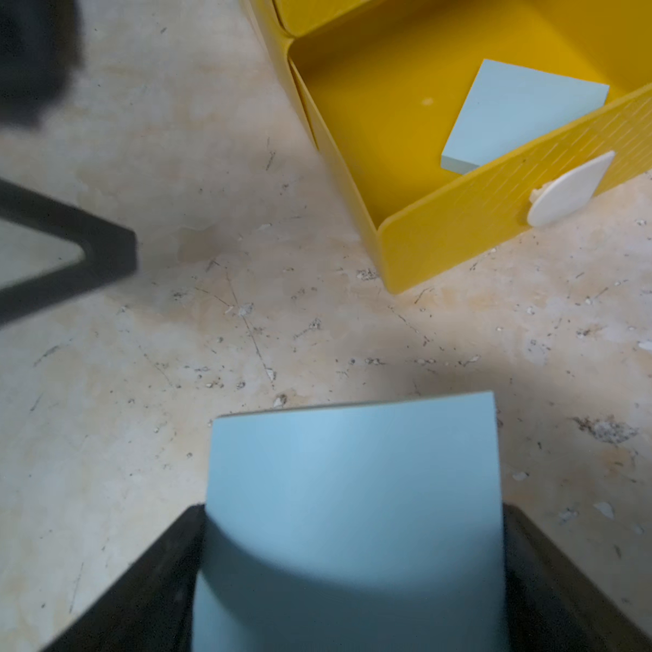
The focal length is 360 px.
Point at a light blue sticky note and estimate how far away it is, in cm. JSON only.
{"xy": [352, 549], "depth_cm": 7.2}
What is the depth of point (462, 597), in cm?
7.0
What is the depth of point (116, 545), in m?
0.183
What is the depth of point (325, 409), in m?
0.079
